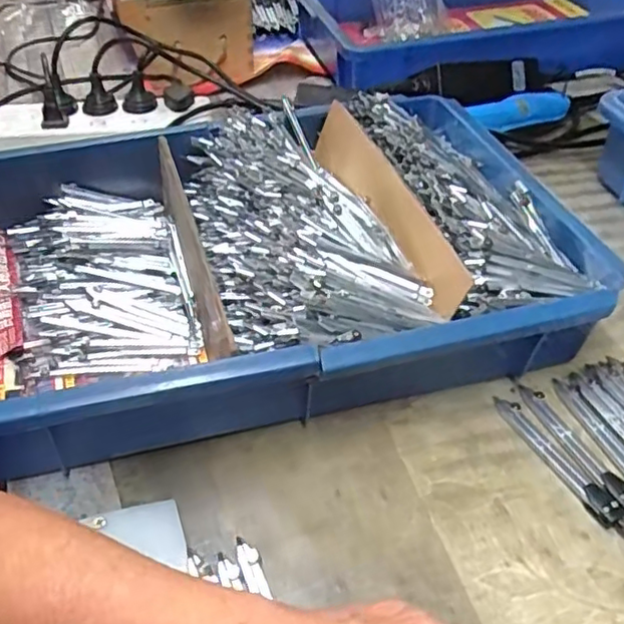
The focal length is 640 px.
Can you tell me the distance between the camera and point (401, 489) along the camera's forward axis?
380 millimetres

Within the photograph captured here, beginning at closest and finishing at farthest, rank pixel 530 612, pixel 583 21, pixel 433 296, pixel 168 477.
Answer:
1. pixel 530 612
2. pixel 168 477
3. pixel 433 296
4. pixel 583 21

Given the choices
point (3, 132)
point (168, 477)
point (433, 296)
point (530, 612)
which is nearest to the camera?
point (530, 612)

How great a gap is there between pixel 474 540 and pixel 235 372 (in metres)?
0.161

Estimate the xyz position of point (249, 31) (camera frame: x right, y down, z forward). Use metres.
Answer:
(-0.075, -0.331, 0.753)

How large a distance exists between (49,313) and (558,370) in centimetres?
35.9

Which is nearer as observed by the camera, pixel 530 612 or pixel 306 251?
pixel 530 612

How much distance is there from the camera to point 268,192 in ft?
1.448

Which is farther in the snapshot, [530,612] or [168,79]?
[168,79]

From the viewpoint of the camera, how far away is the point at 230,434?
1.310 ft

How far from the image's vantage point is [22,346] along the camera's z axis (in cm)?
43.0

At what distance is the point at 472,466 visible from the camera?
395 millimetres

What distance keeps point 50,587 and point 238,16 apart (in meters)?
0.658

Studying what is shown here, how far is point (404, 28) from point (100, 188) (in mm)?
450

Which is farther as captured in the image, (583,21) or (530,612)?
(583,21)

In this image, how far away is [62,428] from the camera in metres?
0.327

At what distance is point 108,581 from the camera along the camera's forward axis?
0.255 meters

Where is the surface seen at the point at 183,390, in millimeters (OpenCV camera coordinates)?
(-69, 42, 336)

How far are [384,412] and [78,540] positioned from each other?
0.708 feet

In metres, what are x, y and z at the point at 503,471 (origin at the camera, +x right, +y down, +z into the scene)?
(0.113, 0.095, 0.393)

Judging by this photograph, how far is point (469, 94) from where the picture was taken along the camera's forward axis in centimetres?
65.4

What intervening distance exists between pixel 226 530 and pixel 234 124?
12.47 inches

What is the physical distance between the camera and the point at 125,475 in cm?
37.4
